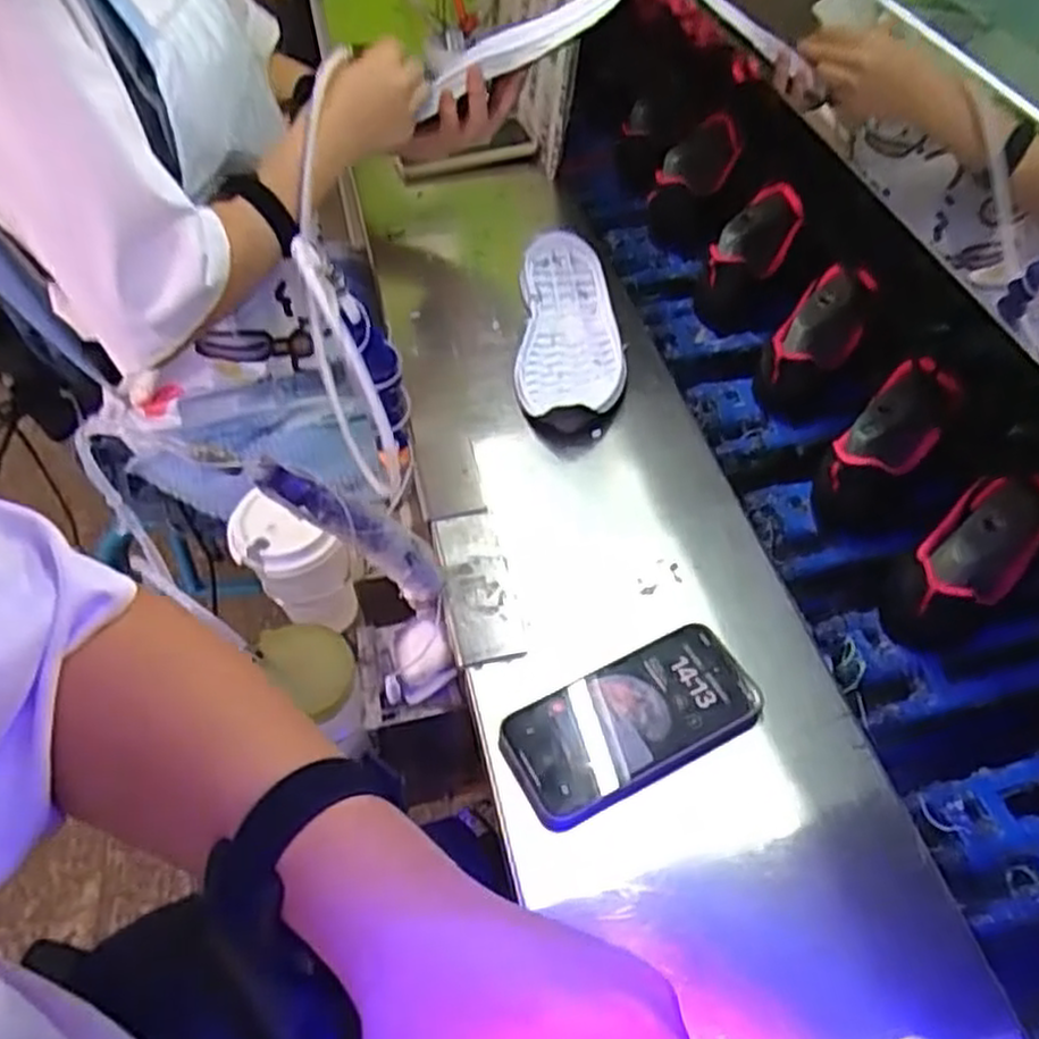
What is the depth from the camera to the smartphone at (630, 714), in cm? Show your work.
Edge pixels: (518, 783), (737, 662)
True size across the view ~ 16.2 cm
Size in the image = sqrt((737 - 518)**2 + (783 - 662)**2) = 250 px
Focal length ~ 840 px
Depth = focal length * true size / size in the image = 840 * 16.2 / 250 = 54.4 cm
